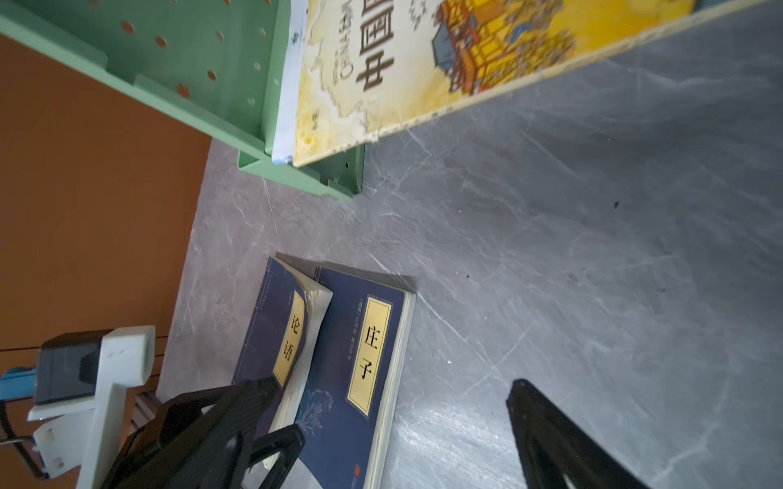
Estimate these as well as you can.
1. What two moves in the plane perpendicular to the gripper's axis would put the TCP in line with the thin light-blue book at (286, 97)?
It's 7.1 cm to the left and 8.5 cm up in the gripper's frame.
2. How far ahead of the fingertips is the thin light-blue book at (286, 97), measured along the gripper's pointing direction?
Still 15.2 cm.
